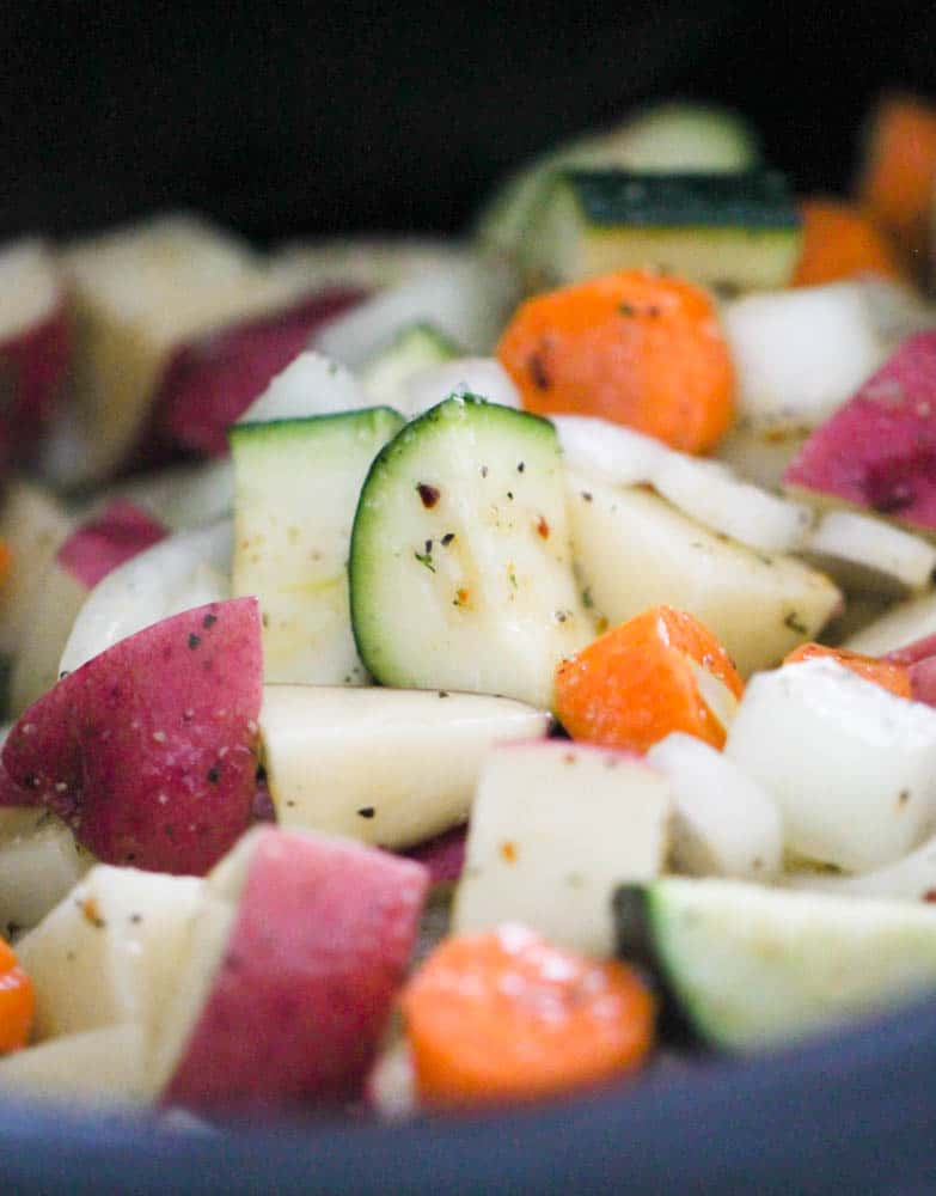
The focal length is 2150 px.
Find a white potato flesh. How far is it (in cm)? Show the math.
Position in the image: (381, 757)
Endpoints: (267, 767), (546, 731)
Size in pixels = √((546 - 267)² + (767 - 731)²) = 281 px
Real size ≈ 2.9 cm
Distance = focal length × real size / size in pixels = 2150 × 2.9 / 281 = 22.2 cm
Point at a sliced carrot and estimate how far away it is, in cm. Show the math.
Position in the image: (521, 1019)
Endpoints: (407, 1024), (653, 1014)
Size in pixels = √((653 - 407)² + (1024 - 1014)²) = 246 px
Real size ≈ 2.2 cm
Distance = focal length × real size / size in pixels = 2150 × 2.2 / 246 = 19.2 cm
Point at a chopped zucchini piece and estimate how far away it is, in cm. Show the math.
Position in the image: (665, 227)
Endpoints: (528, 230), (799, 227)
Size in pixels = √((799 - 528)² + (230 - 227)²) = 271 px
Real size ≈ 3.6 cm
Distance = focal length × real size / size in pixels = 2150 × 3.6 / 271 = 28.6 cm
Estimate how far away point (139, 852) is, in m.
0.224
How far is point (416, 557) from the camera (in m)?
0.229
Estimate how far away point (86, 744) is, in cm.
22.7
